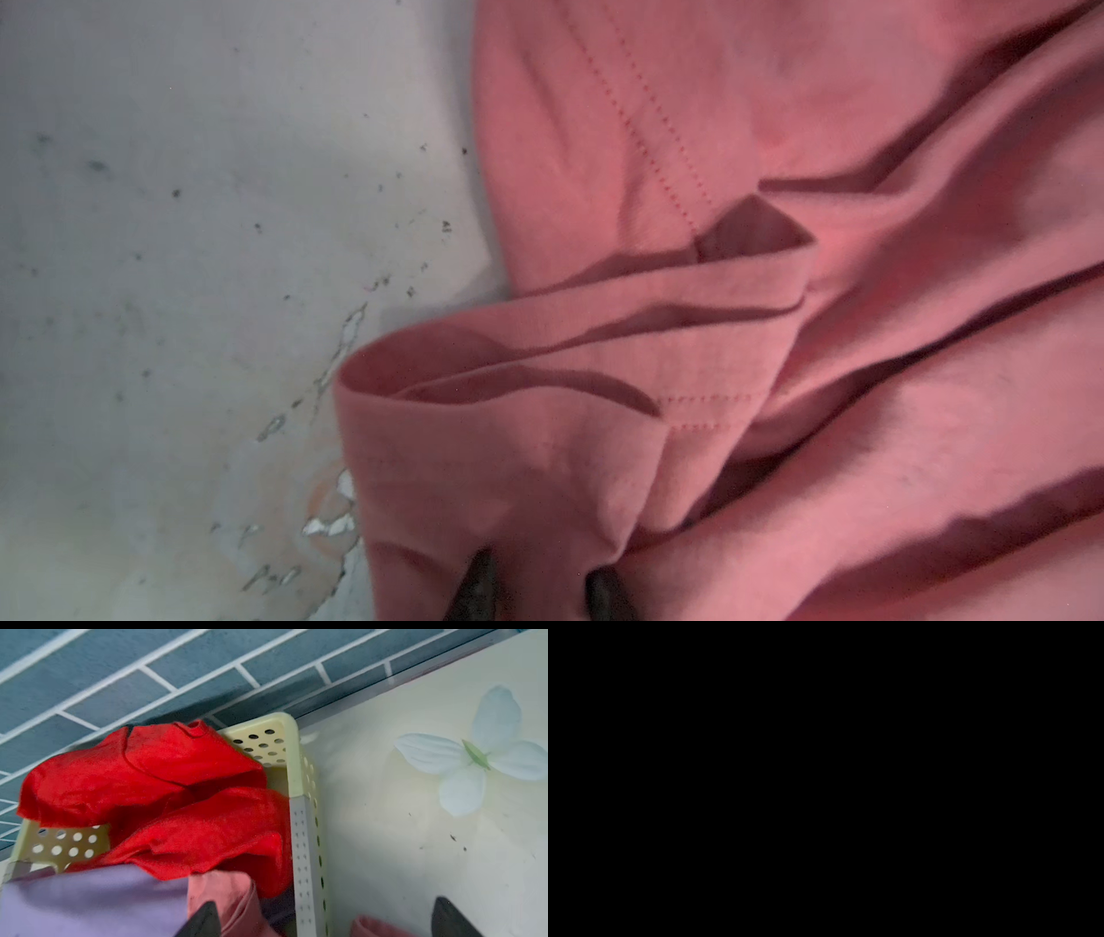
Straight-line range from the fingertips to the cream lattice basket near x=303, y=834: 8.6 centimeters.
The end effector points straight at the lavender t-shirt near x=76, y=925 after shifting 16.0 centimeters to the left and 10.3 centimeters down.
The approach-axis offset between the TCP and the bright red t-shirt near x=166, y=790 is 17.8 centimeters.
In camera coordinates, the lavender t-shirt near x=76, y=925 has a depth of 19.6 centimeters.
